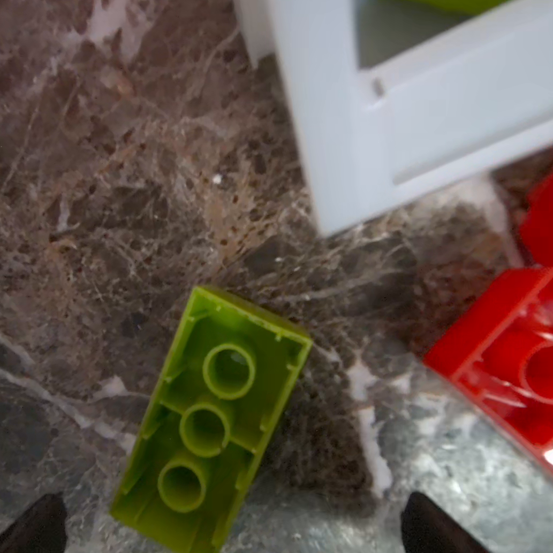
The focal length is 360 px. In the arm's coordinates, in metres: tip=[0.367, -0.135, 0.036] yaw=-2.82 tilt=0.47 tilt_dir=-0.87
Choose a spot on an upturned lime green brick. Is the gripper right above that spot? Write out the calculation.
Upturned lime green brick: at (211, 427)
Spot straight below the gripper: (227, 515)
Offset right in the image ~ -0.005 m
Offset up in the image ~ 0.020 m
Image right, in the arm's axes = (cos(yaw), sin(yaw)) = (cos(-2.82), sin(-2.82)) = (-0.949, -0.316)
Image up, in the arm's axes = (-sin(yaw), cos(yaw)) = (0.316, -0.949)
Move = offset right * image right + offset up * image up = -0.005 * (-0.949, -0.316) + 0.020 * (0.316, -0.949) = (0.011, -0.017) m
Goal = tip + move = (0.367, -0.135) + (0.011, -0.017) = (0.378, -0.152) m
Distance to move = sqrt(0.011**2 + (-0.017)**2) = 0.02025 m
Lined up (within 0.02 m)? 0.02025 >= 0.02, so no
